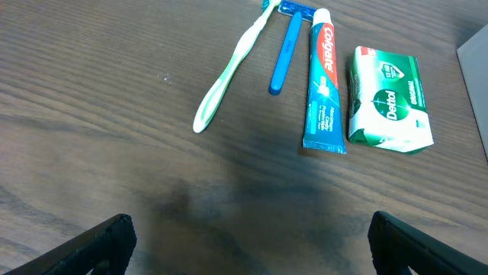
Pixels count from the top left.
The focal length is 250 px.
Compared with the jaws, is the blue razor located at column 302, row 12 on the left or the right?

right

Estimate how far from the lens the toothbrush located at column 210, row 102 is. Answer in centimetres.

19.1

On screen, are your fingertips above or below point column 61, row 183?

below

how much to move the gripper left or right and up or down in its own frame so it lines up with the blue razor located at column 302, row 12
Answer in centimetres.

right 5.7, up 7.6

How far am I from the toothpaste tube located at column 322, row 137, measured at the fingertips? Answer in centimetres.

11.5

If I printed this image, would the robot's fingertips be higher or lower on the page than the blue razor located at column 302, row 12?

lower

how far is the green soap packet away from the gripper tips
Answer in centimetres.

14.6

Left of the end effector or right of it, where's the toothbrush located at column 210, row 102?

left

